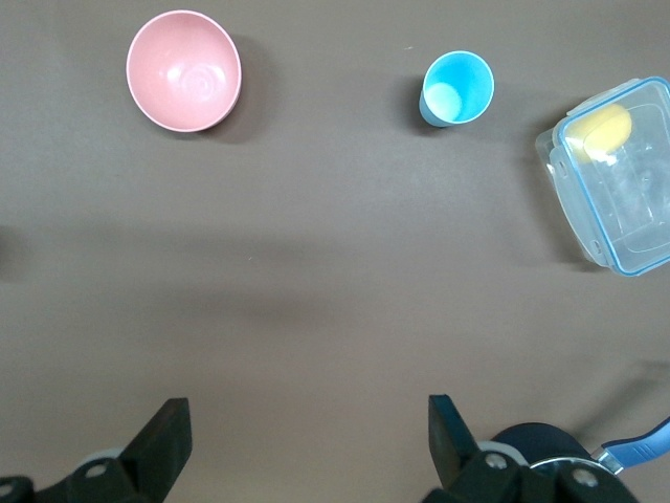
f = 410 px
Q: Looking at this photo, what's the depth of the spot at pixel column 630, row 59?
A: Around 50.9 centimeters.
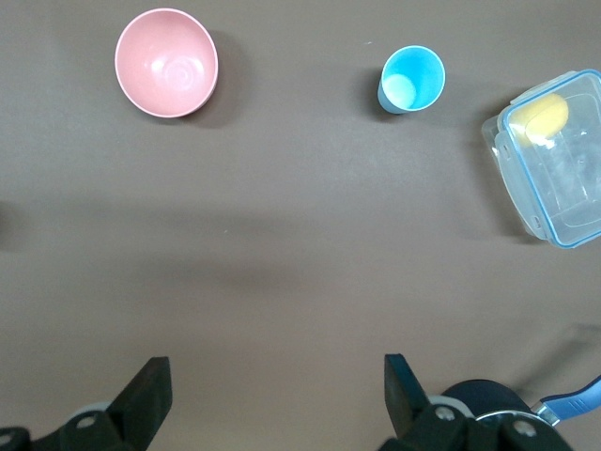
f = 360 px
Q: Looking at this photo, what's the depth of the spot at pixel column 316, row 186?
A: Around 53.8 centimeters.
